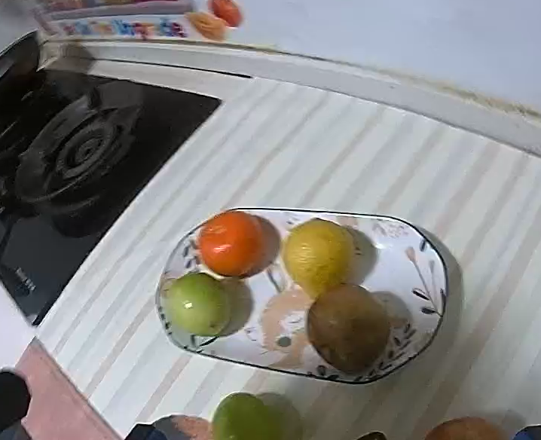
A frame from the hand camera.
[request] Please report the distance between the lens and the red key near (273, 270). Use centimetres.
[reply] No red key visible.
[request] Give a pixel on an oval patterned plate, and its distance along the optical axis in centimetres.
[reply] (435, 273), 36.4cm
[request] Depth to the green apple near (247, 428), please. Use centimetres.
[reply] About 32.4cm.
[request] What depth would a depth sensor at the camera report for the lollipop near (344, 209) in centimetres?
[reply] Can't see any lollipop.
